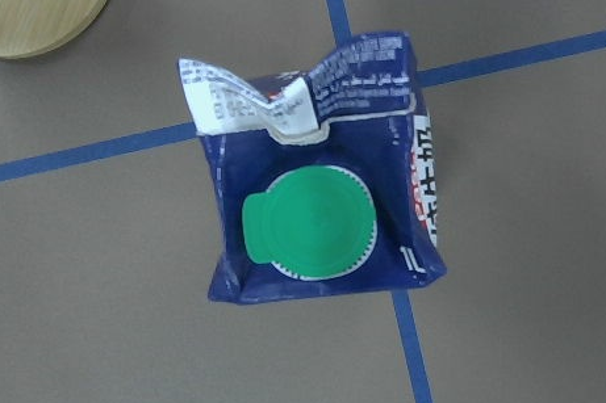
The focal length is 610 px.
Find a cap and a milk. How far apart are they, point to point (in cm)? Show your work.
Cap: pixel (308, 226), depth ≈ 16.8 cm
Milk: pixel (321, 192), depth ≈ 16.9 cm
Offset across the image ≈ 1.0 cm
Depth offset = 16.9 − 16.8 = 0.1 cm
Distance = √(offset across the image² + depth offset²) = √(1.0² + 0.1²) = 1.0 cm
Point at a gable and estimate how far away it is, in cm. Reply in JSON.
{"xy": [303, 93], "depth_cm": 16.2}
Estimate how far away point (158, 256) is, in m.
0.365
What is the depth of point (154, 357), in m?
0.367
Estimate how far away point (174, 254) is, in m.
0.365
